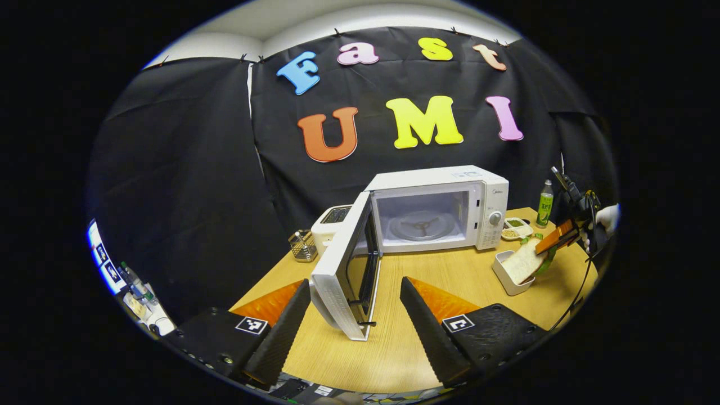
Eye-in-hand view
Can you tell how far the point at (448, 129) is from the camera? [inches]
about 27.8 inches
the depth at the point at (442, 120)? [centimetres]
about 69.7 centimetres
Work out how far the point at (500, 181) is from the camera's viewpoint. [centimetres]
about 34.4 centimetres
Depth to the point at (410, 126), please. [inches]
about 29.0 inches
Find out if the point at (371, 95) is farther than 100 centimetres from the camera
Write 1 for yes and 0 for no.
0
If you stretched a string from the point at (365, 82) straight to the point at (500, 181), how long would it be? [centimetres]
about 77.3 centimetres
